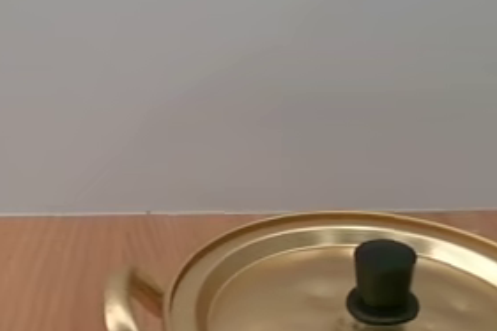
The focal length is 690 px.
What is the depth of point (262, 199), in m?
0.505
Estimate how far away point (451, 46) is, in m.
0.452
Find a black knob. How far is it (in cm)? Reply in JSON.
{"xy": [382, 301], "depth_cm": 25.7}
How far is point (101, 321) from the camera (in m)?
0.391
